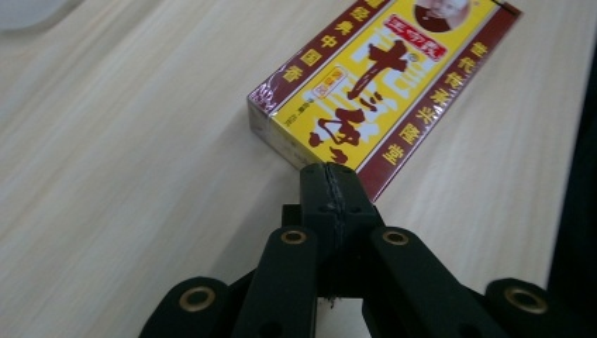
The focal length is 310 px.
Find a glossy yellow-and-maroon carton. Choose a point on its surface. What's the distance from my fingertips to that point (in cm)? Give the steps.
Where the fingertips would meet: pixel (326, 186), depth ≈ 11.2 cm
Glossy yellow-and-maroon carton: pixel (380, 90), depth ≈ 11.7 cm
Ahead = object depth - fingertip depth = 11.7 - 11.2 = 0.5 cm
Right of the fingertips ≈ 2.2 cm
Down from the fingertips ≈ -3.7 cm
Straight-line distance = sqrt(ahead^2 + right^2 + down^2) = sqrt(0.5^2 + 2.2^2 + (-3.7)^2) = 4.3 cm
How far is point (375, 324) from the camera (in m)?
0.07
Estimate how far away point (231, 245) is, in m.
0.12
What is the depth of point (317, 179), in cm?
8.9
